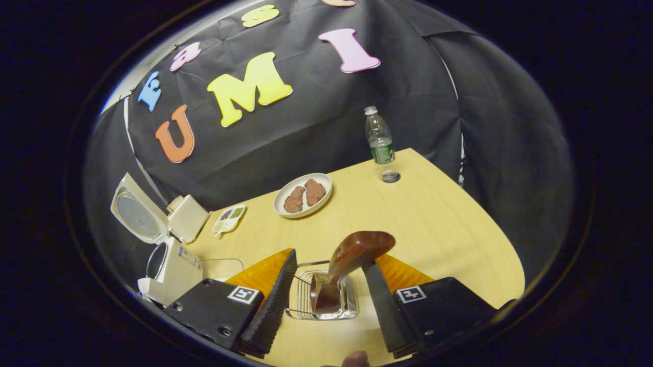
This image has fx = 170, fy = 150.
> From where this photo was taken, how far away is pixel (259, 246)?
I'd say 389 millimeters.
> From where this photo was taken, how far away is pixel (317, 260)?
I'd say 298 millimeters.
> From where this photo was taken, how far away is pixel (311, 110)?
I'd say 576 millimeters.
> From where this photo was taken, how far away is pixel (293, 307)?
I'd say 211 millimeters.
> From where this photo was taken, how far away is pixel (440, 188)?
I'd say 327 millimeters.
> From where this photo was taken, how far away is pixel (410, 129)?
I'd say 610 millimeters.
